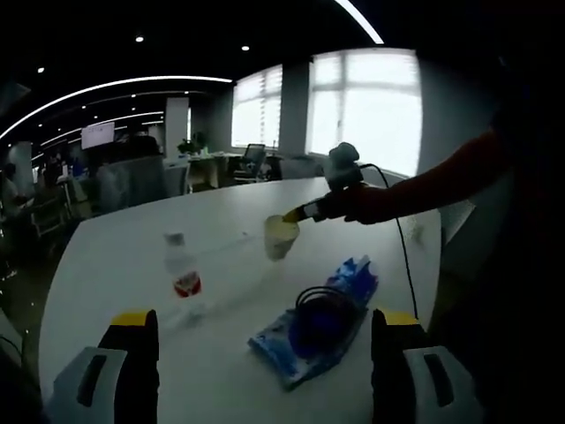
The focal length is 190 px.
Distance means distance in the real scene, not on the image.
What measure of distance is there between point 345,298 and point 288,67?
3652mm

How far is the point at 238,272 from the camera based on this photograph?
0.440m

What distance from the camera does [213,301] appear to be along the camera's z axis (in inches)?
13.93

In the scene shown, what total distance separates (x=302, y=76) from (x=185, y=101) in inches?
145.24

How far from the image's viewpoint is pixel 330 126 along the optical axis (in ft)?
8.100

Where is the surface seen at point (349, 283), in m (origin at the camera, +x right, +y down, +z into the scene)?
(0.163, 0.134, 0.381)

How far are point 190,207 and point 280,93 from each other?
3.231 m

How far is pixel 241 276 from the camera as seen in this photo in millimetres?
428

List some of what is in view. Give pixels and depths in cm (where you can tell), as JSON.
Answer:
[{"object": "dark coiled cable", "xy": [322, 309]}, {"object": "small water bottle", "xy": [181, 265]}, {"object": "paper cup", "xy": [281, 235], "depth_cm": 36.0}, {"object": "white worktop", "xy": [124, 256], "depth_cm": 45.1}]

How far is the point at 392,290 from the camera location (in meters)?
0.378

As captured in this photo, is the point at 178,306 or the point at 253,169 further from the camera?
the point at 253,169

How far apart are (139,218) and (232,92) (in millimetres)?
4625

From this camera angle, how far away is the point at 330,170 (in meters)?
0.309

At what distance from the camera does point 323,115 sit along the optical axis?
248.8 cm

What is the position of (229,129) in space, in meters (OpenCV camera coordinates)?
(-1.210, -2.477, 4.373)

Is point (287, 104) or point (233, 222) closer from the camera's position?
point (233, 222)

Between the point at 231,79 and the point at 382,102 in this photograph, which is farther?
the point at 231,79

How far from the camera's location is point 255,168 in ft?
9.064
